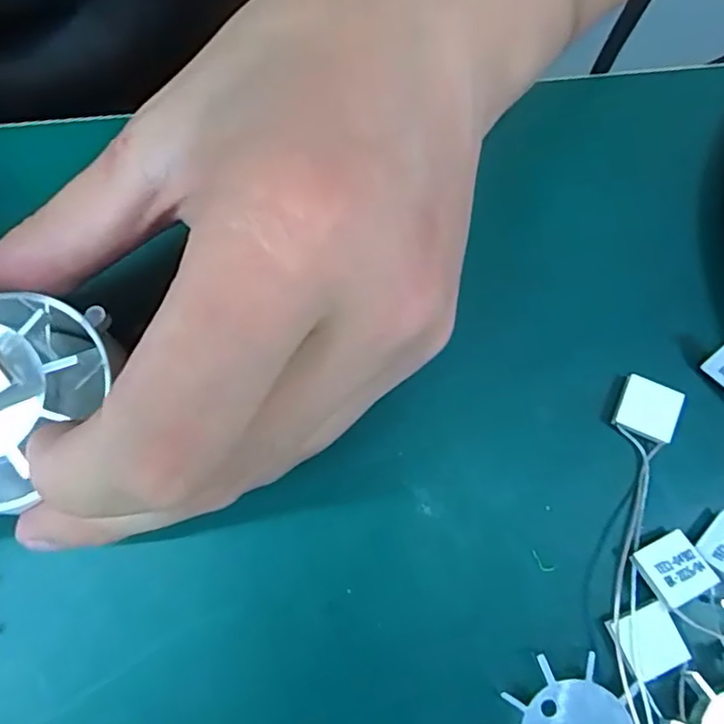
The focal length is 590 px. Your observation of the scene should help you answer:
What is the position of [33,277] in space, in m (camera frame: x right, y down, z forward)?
(-0.075, -0.019, 0.135)

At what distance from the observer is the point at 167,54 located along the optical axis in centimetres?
24.2

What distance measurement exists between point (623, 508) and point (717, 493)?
29 millimetres

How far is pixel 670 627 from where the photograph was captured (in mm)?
153

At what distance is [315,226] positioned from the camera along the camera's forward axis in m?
0.094

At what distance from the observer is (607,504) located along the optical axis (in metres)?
0.164

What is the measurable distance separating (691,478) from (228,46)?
0.541 ft

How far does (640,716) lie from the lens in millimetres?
145

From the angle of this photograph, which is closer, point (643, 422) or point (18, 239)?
point (18, 239)

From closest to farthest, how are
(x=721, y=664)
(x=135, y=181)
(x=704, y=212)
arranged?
(x=135, y=181)
(x=721, y=664)
(x=704, y=212)

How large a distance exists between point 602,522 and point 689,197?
0.107 m

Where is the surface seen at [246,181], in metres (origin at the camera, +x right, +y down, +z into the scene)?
(-0.019, -0.029, 0.096)

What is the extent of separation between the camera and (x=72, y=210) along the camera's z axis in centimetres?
13.6

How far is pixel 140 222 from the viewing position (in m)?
0.136

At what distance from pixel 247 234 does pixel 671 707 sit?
0.153 metres

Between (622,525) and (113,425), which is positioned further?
(622,525)

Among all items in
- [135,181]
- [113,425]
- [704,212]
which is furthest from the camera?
[704,212]

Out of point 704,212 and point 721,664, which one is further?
point 704,212

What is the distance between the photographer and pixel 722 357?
168 mm

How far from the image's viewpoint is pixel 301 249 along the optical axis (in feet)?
0.308

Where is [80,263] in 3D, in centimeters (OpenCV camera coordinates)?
(-6.6, -2.3, 13.9)

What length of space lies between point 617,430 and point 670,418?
0.046ft
